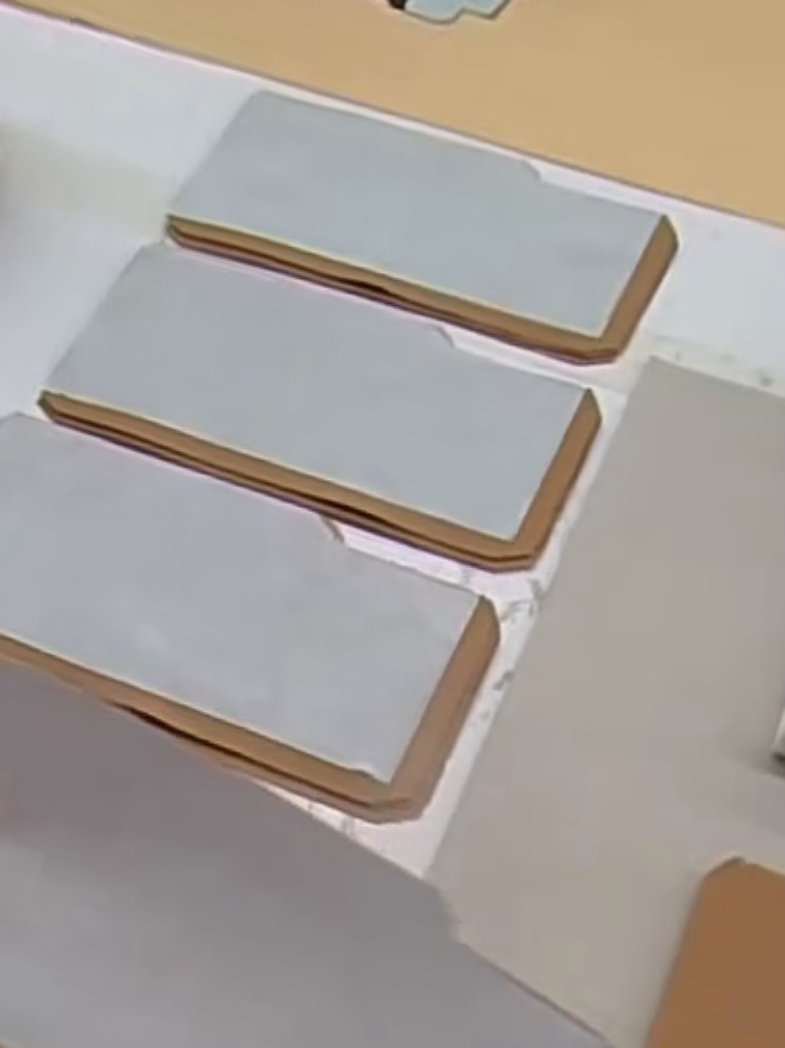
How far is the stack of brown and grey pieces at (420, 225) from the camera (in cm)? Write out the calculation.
Edge pixels: (203, 156), (656, 294)
Actual span ≈ 21.9 cm
Apparent span = sqrt((656 - 203)^2 + (294 - 156)^2) = 474 px
Focal length ≈ 1260 px
Depth = focal length * actual span / apparent span = 1260 * 21.9 / 474 = 58.2 cm
